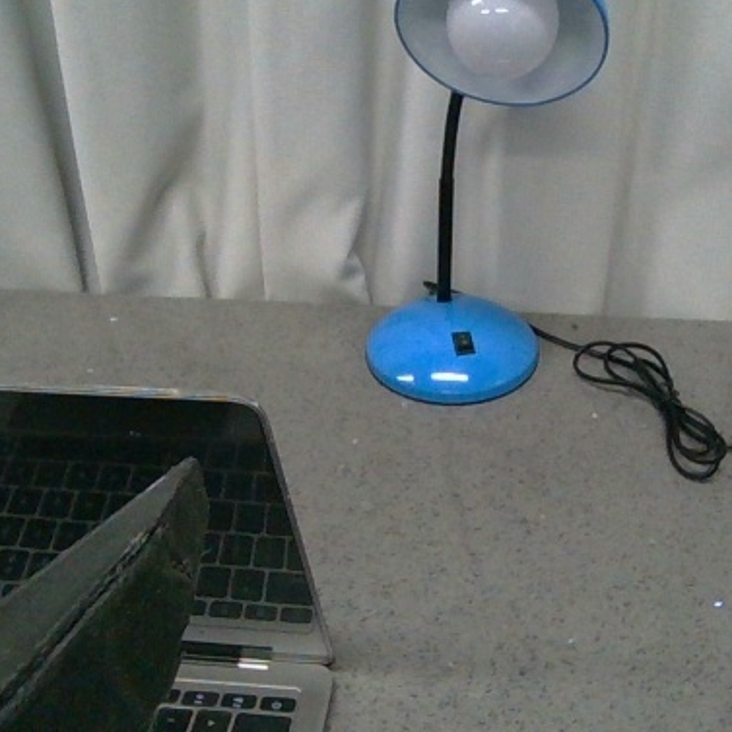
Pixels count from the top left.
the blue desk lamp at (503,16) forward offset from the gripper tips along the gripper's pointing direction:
13.2 inches.
